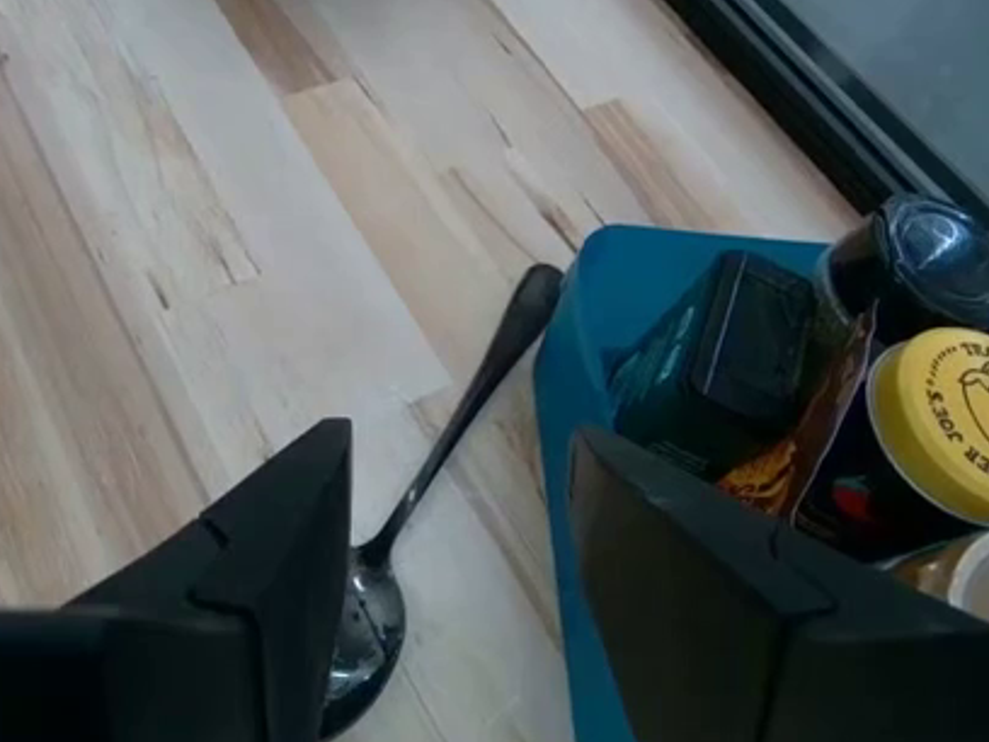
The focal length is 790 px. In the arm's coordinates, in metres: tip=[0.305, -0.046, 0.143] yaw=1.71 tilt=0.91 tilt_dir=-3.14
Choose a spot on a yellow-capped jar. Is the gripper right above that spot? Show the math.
Yellow-capped jar: at (953, 461)
Spot straight below the gripper: (340, 641)
Gap right in the picture ≈ 0.132 m
Gap up in the picture ≈ 0.026 m
Picture right, in the arm's axes = (cos(yaw), sin(yaw)) = (cos(1.71), sin(1.71)) = (-0.139, 0.990)
Picture up, in the arm's axes = (-sin(yaw), cos(yaw)) = (-0.990, -0.139)
Move = gap right * picture right + gap up * picture up = 0.132 * (-0.139, 0.990) + 0.026 * (-0.990, -0.139) = (-0.044, 0.127) m
Goal = tip + move = (0.305, -0.046) + (-0.044, 0.127) = (0.261, 0.081) m
Distance to move = sqrt((-0.044)^2 + 0.127^2) = 0.134 m
Lined up (within 0.02 m)? 0.134 >= 0.02, so no
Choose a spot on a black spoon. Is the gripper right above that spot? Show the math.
Black spoon: at (372, 634)
Spot straight below the gripper: (340, 641)
Gap right in the picture ≈ 0.008 m
Gap up in the picture ≈ -0.001 m
Picture right, in the arm's axes = (cos(yaw), sin(yaw)) = (cos(1.71), sin(1.71)) = (-0.139, 0.990)
Picture up, in the arm's axes = (-sin(yaw), cos(yaw)) = (-0.990, -0.139)
Move = gap right * picture right + gap up * picture up = 0.008 * (-0.139, 0.990) + (-0.001) * (-0.990, -0.139) = (0.000, 0.008) m
Goal = tip + move = (0.305, -0.046) + (0.000, 0.008) = (0.305, -0.038) m
Distance to move = sqrt(0.000^2 + 0.008^2) = 0.008 m
Lined up (within 0.02 m)? 0.008 < 0.02, so yes
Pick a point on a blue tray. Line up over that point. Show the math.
Blue tray: at (641, 265)
Spot straight below the gripper: (340, 641)
Gap right in the picture ≈ 0.091 m
Gap up in the picture ≈ 0.111 m
Picture right, in the arm's axes = (cos(yaw), sin(yaw)) = (cos(1.71), sin(1.71)) = (-0.139, 0.990)
Picture up, in the arm's axes = (-sin(yaw), cos(yaw)) = (-0.990, -0.139)
Move = gap right * picture right + gap up * picture up = 0.091 * (-0.139, 0.990) + 0.111 * (-0.990, -0.139) = (-0.123, 0.075) m
Goal = tip + move = (0.305, -0.046) + (-0.123, 0.075) = (0.182, 0.029) m
Distance to move = sqrt((-0.123)^2 + 0.075^2) = 0.144 m
Already lined up (within 0.02 m)? 0.144 >= 0.02, so no
